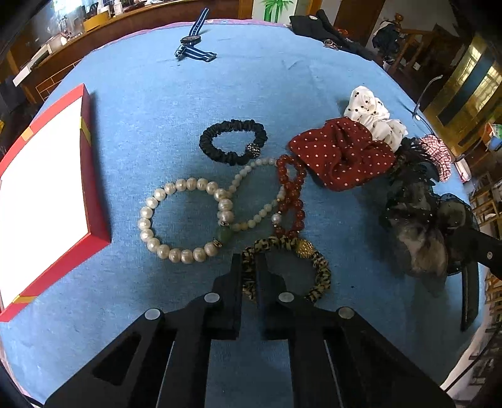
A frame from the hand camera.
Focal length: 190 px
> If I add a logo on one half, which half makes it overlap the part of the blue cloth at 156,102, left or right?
left
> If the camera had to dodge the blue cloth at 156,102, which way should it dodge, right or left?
right
